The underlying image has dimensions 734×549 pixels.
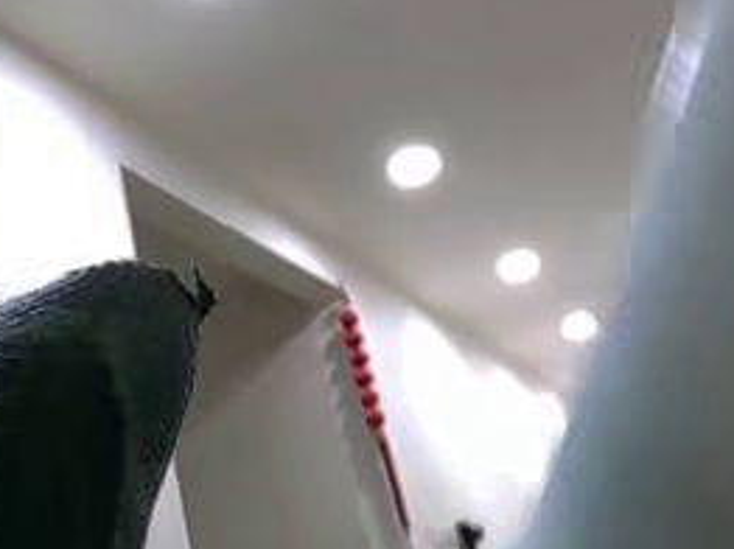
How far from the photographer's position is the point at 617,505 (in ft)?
0.35

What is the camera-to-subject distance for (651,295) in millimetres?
104

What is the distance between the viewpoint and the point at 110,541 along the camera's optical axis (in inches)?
3.21

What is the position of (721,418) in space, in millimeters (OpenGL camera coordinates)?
(32, -13, -101)

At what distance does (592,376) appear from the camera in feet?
0.37

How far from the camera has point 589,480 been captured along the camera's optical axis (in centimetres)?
11.0

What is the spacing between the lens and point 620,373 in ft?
0.35

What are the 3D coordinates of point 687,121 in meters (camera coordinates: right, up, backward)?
(0.030, 0.014, -0.102)

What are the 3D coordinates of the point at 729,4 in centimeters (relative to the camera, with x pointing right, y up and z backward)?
(3.3, 2.4, -9.8)

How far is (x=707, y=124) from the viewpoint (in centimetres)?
9.9

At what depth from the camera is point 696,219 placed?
10.0 cm

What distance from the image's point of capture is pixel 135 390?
3.38 inches
